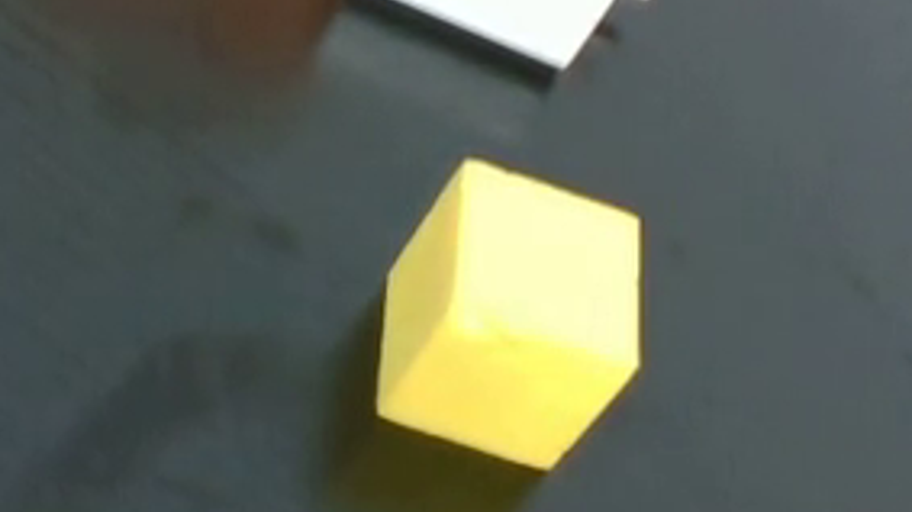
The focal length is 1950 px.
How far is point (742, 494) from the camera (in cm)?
38.0
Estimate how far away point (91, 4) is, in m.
0.40
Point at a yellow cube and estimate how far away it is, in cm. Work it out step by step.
Pixel: (514, 288)
Edge pixels: (472, 445), (557, 191)
Size in the image = sqrt((557 - 472)^2 + (445 - 191)^2) = 268 px
True size: about 4.9 cm
Depth = focal length * true size / size in the image = 1950 * 4.9 / 268 = 35.7 cm
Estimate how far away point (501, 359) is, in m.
0.34
